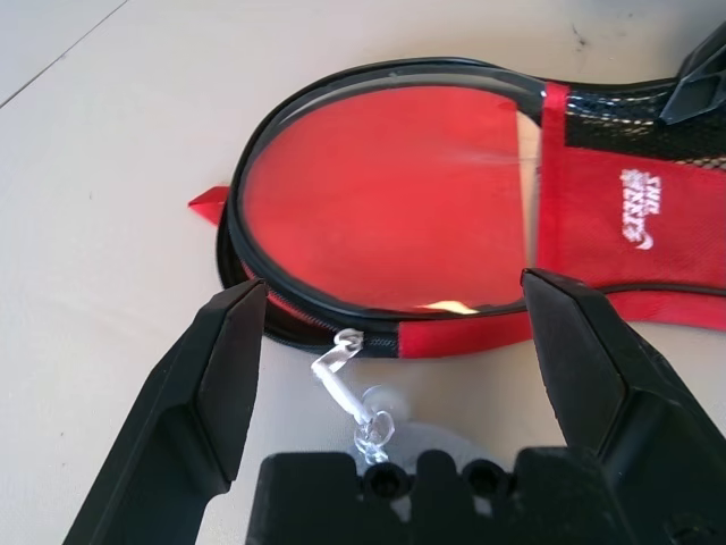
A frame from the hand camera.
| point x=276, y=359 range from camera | 0.196 m |
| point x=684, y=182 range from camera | 0.191 m |
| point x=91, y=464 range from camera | 0.183 m |
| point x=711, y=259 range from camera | 0.174 m |
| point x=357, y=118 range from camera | 0.233 m |
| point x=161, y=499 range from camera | 0.072 m |
